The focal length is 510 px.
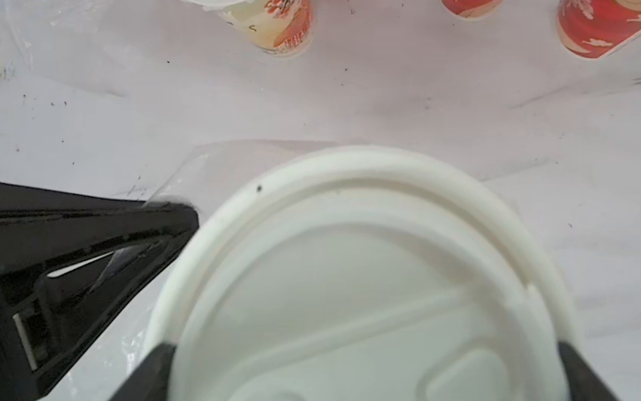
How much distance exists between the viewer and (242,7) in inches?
12.28

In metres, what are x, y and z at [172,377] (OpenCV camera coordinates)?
(-0.025, 0.027, 0.098)

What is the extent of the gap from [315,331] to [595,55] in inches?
15.41

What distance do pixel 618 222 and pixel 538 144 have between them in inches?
3.27

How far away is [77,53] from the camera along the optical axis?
492mm

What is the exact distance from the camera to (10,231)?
0.615ft

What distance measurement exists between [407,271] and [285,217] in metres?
0.024

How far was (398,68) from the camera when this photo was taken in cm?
43.7

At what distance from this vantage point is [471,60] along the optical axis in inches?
16.77

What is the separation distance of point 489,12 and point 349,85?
13.8 centimetres

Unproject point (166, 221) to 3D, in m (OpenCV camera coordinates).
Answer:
(-0.062, 0.006, 0.217)

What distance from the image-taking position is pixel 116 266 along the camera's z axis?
217 millimetres

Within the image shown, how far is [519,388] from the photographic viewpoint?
0.291ft

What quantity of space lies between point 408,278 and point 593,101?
0.393 m

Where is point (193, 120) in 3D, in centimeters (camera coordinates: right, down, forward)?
(-11.5, -7.1, 46.8)

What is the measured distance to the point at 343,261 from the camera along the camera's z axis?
9.3 cm

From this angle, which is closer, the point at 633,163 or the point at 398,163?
the point at 398,163

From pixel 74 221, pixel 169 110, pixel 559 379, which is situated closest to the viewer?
pixel 559 379

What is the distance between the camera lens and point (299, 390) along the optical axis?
0.094 m

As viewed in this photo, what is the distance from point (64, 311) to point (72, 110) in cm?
33.8

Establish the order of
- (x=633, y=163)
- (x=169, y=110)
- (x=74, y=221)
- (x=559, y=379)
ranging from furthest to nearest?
(x=169, y=110), (x=633, y=163), (x=74, y=221), (x=559, y=379)

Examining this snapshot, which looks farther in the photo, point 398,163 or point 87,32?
point 87,32
